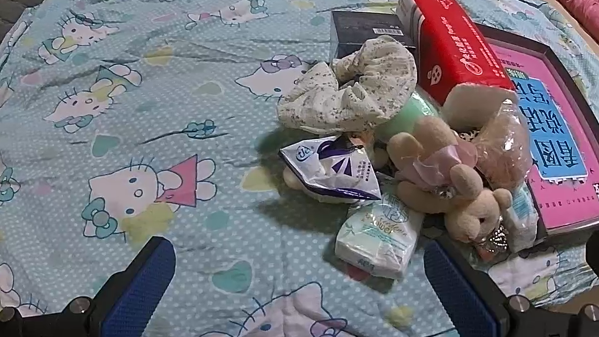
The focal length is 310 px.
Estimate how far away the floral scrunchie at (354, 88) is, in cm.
22.6
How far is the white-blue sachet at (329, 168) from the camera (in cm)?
20.0
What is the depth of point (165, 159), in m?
0.25
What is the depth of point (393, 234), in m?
0.20
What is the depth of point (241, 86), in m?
0.30
